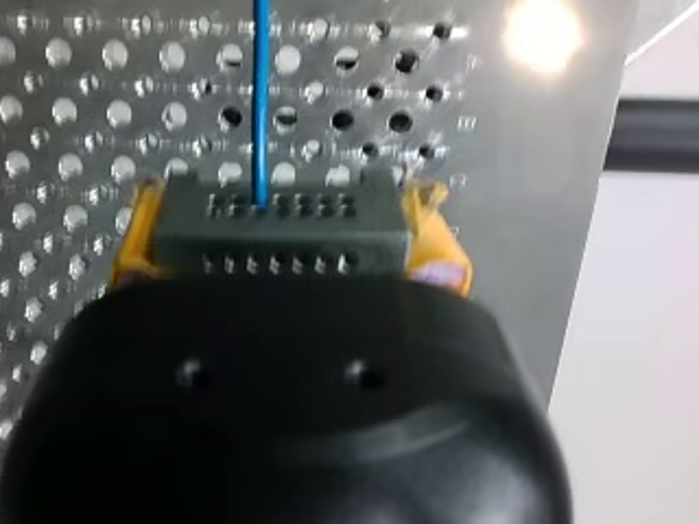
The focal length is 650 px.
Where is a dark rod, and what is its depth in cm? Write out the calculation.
Location: (667, 140)
Endpoints: (663, 170), (665, 100)
Size in the image = √((665 − 663)² + (170 − 100)²) = 70 px
Physical size ≈ 2.7 cm
Distance = focal length × physical size / size in the image = 650 × 2.7 / 70 = 25.1 cm
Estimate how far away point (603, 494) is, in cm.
32.0
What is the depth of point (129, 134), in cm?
24.0
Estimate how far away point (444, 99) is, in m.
0.23
